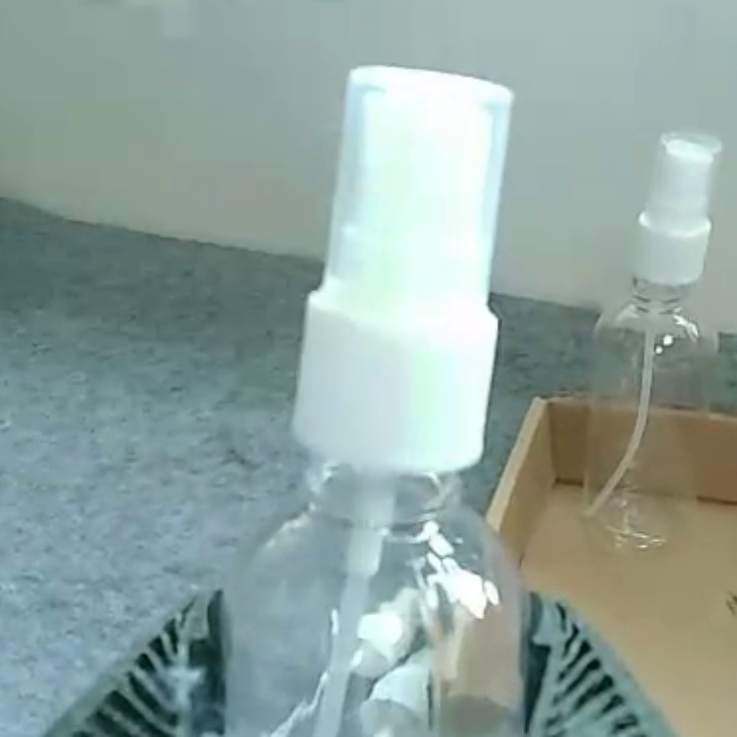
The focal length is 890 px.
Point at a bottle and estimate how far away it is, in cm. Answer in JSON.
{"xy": [651, 350], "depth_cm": 29.6}
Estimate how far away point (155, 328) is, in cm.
51.2
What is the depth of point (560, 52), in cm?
43.1
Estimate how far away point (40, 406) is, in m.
0.455
